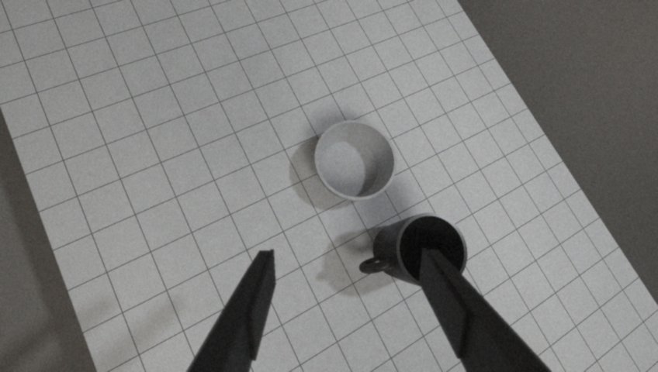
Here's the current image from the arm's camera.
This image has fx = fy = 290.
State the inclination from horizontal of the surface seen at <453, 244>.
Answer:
89 deg
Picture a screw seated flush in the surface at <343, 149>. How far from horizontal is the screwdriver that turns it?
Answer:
90 deg
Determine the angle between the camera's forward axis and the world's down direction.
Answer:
15 deg
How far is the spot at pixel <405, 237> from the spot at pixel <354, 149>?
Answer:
13.4 centimeters
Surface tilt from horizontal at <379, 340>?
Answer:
0 deg
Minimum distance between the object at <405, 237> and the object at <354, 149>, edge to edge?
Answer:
3.8 centimeters
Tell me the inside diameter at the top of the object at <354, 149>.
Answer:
9.4 centimeters
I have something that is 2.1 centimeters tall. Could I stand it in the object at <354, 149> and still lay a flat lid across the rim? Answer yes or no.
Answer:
yes
